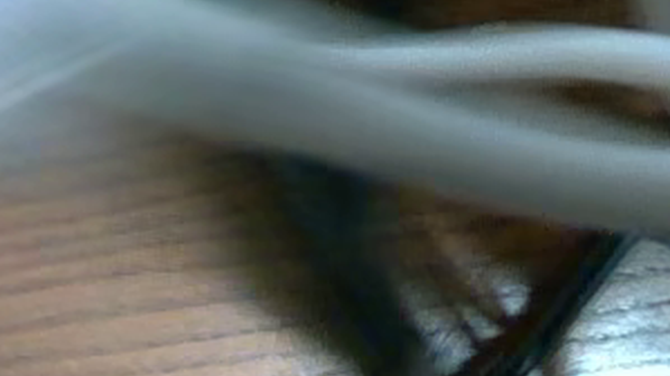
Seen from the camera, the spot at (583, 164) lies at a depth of 9 cm.
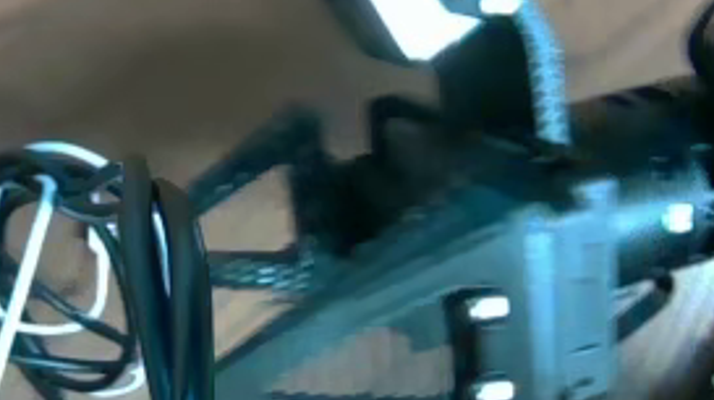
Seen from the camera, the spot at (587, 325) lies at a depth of 19 cm.
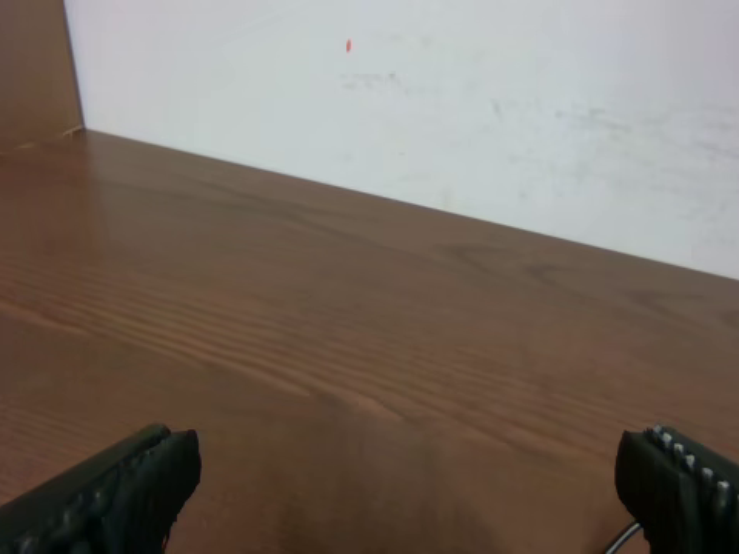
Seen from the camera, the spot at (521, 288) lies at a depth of 48 cm.
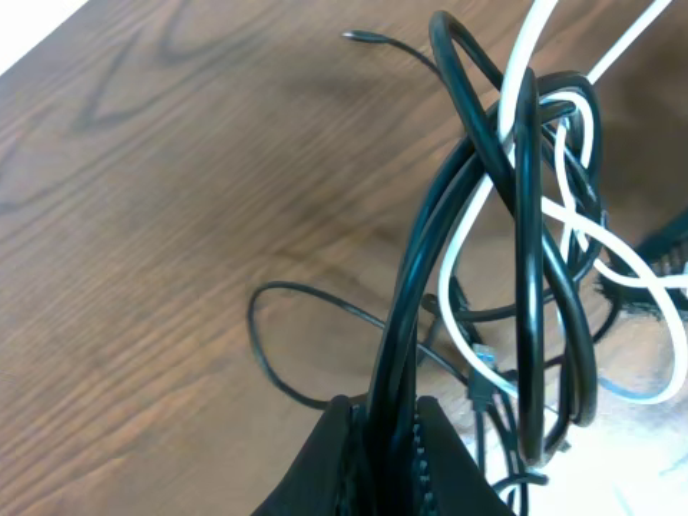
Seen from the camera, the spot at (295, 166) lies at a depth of 38 cm.
